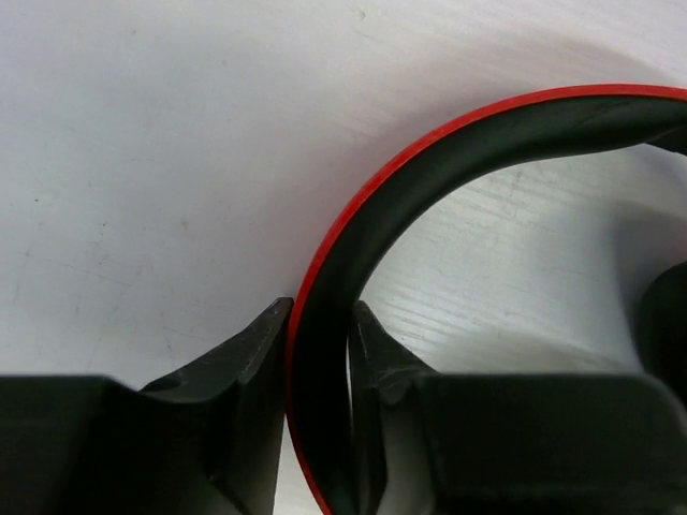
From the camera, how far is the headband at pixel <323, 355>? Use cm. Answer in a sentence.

The headband at pixel <323, 355> appears at a camera distance of 13.8 cm.

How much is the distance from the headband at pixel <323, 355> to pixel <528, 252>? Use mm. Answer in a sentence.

The straight-line distance between the headband at pixel <323, 355> and pixel <528, 252> is 82 mm.

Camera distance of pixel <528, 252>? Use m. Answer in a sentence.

In camera coordinates, pixel <528, 252> has a depth of 0.151 m.

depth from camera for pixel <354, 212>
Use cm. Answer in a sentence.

From where the picture was taken, pixel <354, 212> is about 12.1 cm away.

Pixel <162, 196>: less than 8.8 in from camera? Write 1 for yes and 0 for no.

1

